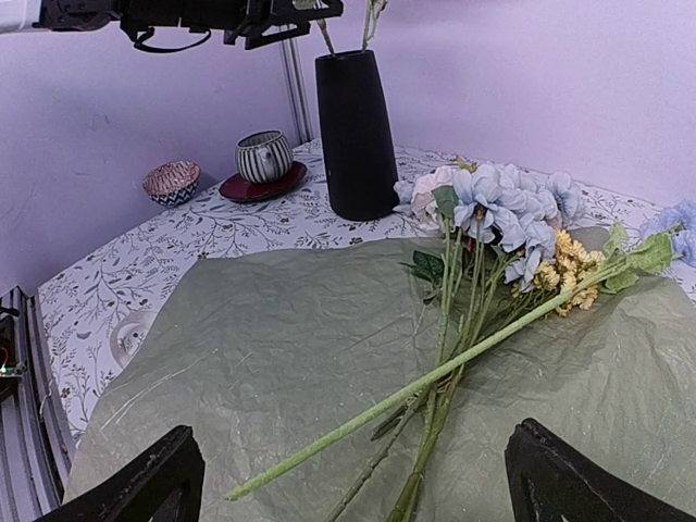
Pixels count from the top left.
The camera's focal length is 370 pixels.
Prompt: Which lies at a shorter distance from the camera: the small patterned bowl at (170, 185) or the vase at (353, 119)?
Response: The vase

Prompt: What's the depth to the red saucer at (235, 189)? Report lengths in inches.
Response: About 24.1 inches

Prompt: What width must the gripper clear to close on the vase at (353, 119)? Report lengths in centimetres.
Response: About 8.4 centimetres

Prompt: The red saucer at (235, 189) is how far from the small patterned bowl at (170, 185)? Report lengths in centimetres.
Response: About 14.1 centimetres

